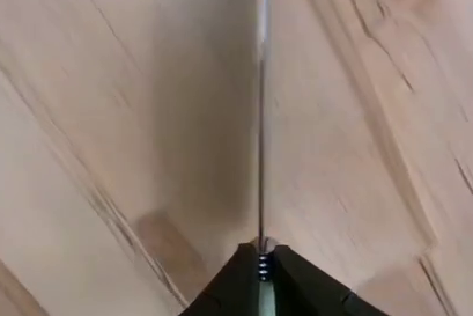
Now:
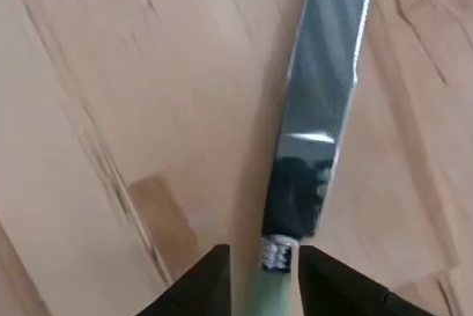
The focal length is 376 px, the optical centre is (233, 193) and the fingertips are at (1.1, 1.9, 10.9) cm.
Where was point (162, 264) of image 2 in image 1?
[172, 285]
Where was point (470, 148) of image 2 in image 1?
[437, 143]
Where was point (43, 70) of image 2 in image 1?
[30, 128]
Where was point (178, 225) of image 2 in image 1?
[183, 249]
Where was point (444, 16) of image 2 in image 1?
[405, 28]
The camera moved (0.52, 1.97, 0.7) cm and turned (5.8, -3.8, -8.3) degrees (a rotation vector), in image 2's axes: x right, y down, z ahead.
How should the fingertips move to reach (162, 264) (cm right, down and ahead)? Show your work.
Same point in image 1: (172, 285)
Lens distortion: small
Corrected for the turn = (172, 285) rotated by (-5.8, 3.8, 8.3) degrees = (180, 317)
Disparity in y = 317 − 264 = 53 px
Pixels from centre = 317 − 193 = 124 px
Depth = (focal length × move down − pixels from centre × move ahead) / disparity = (376 × 1.97 − 124 × 0.7) / 53 = (740.72 − 86.8) / 53 = 653.92 / 53 = 12.3 cm
Right of the camera = (x − centre x) × depth / focal length = (162 − 233) × 12.3 / 376 = -2.3 cm
Down from the camera = (y − centre y) × depth / focal length = (264 − 193) × 12.3 / 376 = 2.3 cm
From the fingertips = (right, down, depth) − fingertips = (-2.3, 2.3, 12.3) − (1.1, 1.9, 10.9) = (-3.4, 0.4, 1.4) cm
Between the fingers? maybe
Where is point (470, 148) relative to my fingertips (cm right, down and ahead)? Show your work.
Same point in image 1: (437, 143)
Lens distortion: small
Corrected for the turn = (437, 143) rotated by (-5.8, 3.8, 8.3) degrees = (472, 213)
Disparity in y = 213 − 148 = 65 px
Pixels from centre = 213 − 193 = 20 px
Depth = (focal length × move down − pixels from centre × move ahead) / disparity = (376 × 1.97 − 20 × 0.7) / 65 = (740.72 − 14) / 65 = 726.72 / 65 = 11.2 cm
Right of the camera = (x − centre x) × depth / focal length = (470 − 233) × 11.2 / 376 = 7.1 cm
Down from the camera = (y − centre y) × depth / focal length = (148 − 193) × 11.2 / 376 = -1.3 cm
From the fingertips = (right, down, depth) − fingertips = (7.1, -1.3, 11.2) − (1.1, 1.9, 10.9) = (6.0, -3.2, 0.3) cm
Between the fingers? no
